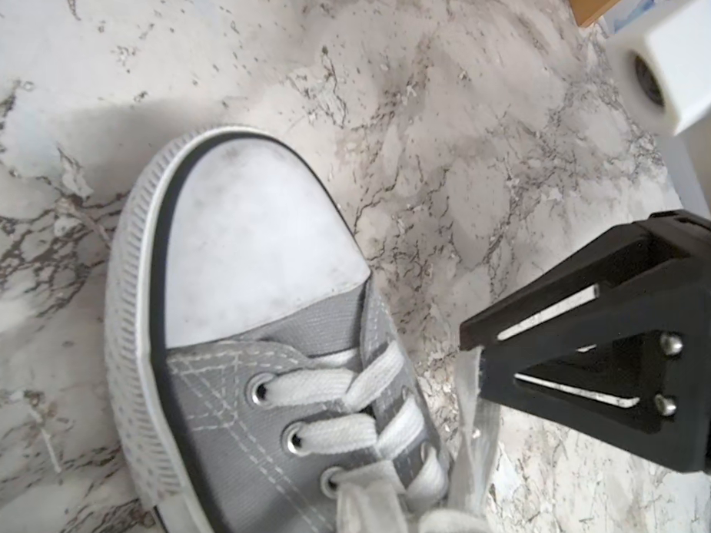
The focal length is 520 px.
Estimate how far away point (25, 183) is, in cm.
14.3
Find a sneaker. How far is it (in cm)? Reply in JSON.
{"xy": [270, 408], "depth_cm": 13.5}
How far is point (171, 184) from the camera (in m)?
0.132
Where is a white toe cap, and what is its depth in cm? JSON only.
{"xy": [260, 254], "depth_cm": 13.7}
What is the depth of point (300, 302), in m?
0.141
